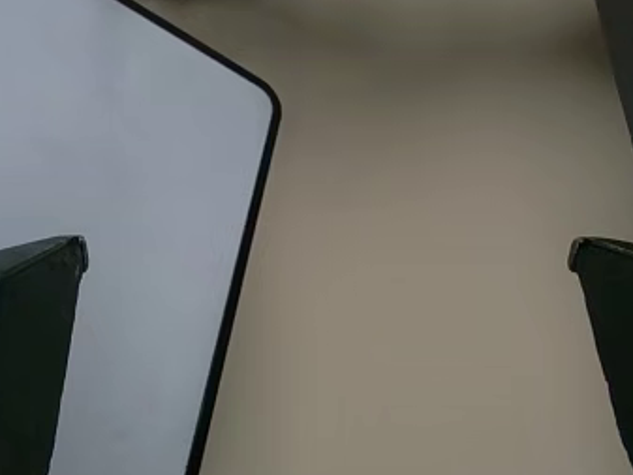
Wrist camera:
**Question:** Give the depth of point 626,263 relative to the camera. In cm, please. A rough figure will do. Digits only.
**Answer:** 9

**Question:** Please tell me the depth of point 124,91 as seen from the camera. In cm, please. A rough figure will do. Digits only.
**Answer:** 26

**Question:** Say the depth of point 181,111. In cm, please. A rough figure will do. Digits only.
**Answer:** 27

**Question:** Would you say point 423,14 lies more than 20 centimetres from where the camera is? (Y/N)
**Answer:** Y.

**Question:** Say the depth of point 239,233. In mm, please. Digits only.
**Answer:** 264

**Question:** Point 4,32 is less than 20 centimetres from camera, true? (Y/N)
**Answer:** N.

